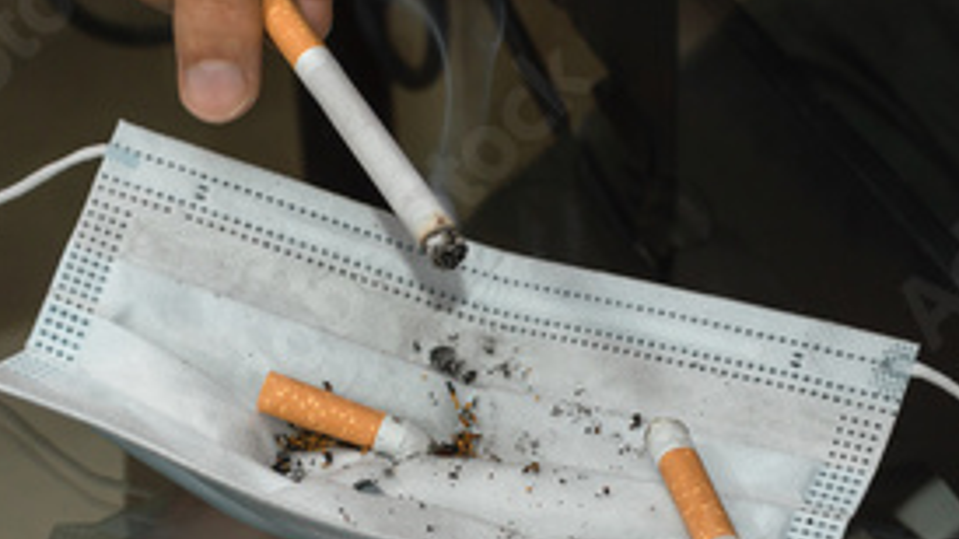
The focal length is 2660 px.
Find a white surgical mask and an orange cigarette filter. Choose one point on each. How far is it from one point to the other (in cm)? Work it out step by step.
White surgical mask: pixel (460, 369), depth ≈ 52.2 cm
Orange cigarette filter: pixel (341, 418), depth ≈ 50.0 cm
Difference across the image ≈ 2.4 cm
Depth difference = 52.2 - 50.0 = 2.2 cm
Straight-line distance = √(difference across the image² + depth difference²) = √(2.4² + 2.2²) = 3.3 cm
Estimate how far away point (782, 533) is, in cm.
49.7
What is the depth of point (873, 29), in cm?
62.5
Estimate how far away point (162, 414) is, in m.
0.504
